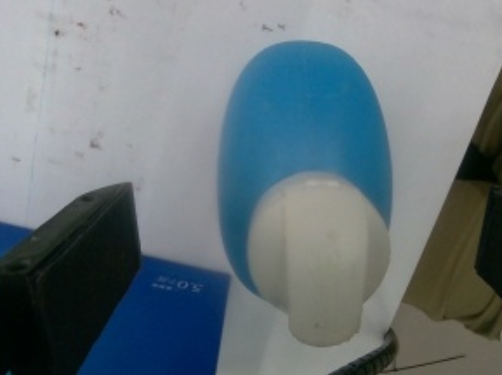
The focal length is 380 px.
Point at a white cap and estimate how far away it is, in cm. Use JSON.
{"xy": [318, 236], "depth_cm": 7.7}
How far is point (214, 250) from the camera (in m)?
0.29
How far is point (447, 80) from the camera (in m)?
0.26
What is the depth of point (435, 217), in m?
0.28
